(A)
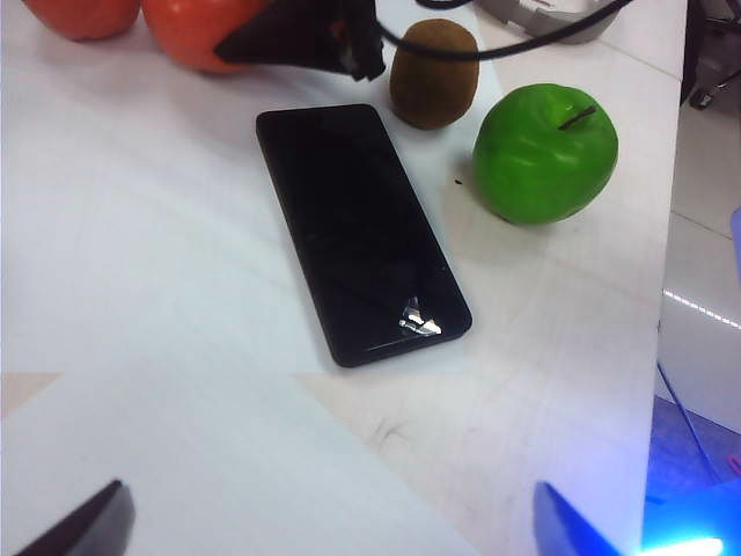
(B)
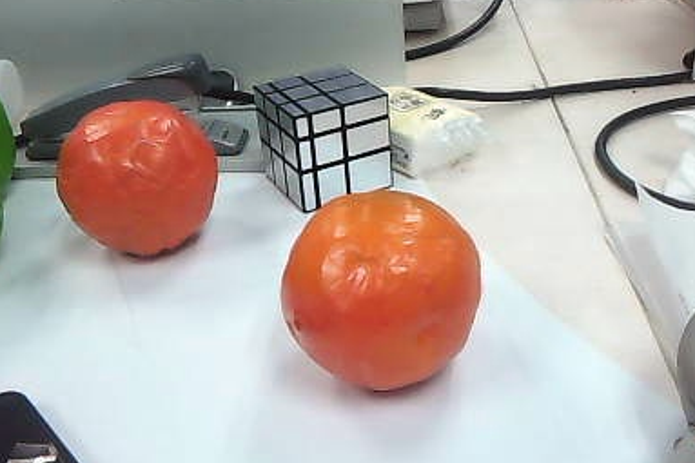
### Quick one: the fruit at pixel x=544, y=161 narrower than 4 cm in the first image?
no

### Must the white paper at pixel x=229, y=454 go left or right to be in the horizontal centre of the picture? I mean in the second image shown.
right

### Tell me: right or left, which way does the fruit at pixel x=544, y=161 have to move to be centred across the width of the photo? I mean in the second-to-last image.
left

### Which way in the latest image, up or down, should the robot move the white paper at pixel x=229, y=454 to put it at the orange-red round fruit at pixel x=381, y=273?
up

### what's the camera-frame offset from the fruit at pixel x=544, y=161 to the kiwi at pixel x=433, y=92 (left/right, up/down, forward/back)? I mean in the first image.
5.7 cm left / 5.2 cm up / 4.0 cm forward

